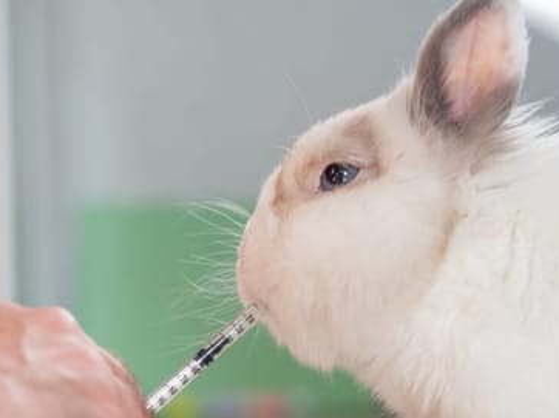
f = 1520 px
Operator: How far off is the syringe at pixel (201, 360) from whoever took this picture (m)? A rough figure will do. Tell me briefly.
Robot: Close to 0.55m.
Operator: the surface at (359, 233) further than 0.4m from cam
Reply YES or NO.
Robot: YES
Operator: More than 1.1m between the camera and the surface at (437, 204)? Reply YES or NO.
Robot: NO
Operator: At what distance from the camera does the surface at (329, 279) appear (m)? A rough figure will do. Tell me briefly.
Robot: About 0.54m.
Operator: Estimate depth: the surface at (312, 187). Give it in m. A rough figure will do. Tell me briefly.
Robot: About 0.55m from the camera.
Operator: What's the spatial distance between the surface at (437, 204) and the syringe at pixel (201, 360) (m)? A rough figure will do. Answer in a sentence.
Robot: It's about 0.10m.
